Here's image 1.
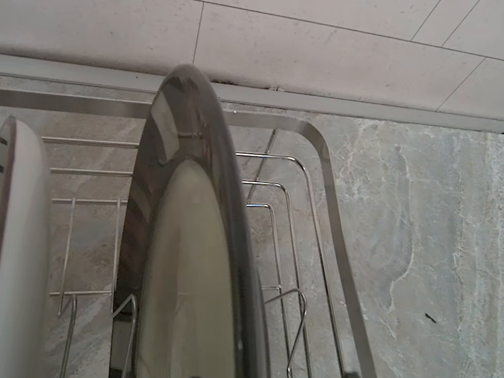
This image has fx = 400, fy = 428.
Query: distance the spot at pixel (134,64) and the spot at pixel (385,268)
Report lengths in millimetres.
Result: 304mm
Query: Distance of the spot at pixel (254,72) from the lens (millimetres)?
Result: 426mm
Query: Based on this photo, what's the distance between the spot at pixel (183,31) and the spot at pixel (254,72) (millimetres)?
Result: 87mm
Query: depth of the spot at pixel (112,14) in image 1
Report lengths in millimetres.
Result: 353mm
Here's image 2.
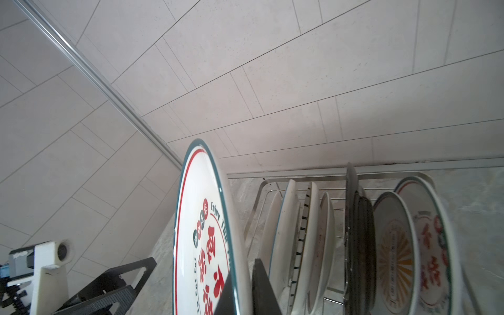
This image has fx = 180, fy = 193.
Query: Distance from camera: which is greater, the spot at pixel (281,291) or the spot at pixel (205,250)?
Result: the spot at pixel (281,291)
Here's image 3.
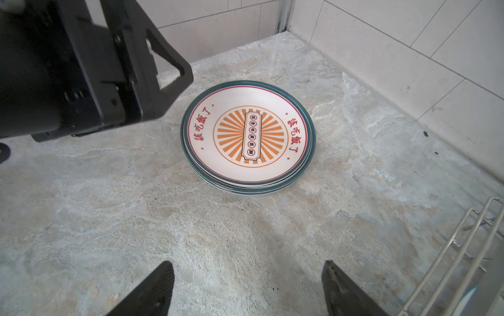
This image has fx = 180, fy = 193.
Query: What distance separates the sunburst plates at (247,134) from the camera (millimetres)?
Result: 256mm
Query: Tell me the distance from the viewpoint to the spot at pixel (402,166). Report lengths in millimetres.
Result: 283mm
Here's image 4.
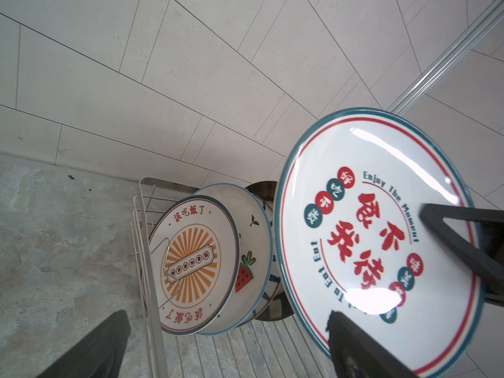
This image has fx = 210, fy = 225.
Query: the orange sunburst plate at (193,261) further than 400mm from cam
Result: no
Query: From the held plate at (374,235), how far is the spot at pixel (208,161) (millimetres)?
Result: 449mm
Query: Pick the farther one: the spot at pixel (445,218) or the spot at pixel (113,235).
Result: the spot at pixel (113,235)
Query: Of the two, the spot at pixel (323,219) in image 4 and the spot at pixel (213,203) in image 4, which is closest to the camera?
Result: the spot at pixel (323,219) in image 4
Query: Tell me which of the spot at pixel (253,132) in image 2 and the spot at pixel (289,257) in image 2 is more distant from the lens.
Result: the spot at pixel (253,132) in image 2
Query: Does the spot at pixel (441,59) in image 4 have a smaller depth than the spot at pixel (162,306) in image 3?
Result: no
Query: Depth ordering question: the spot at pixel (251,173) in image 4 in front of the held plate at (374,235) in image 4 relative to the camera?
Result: no
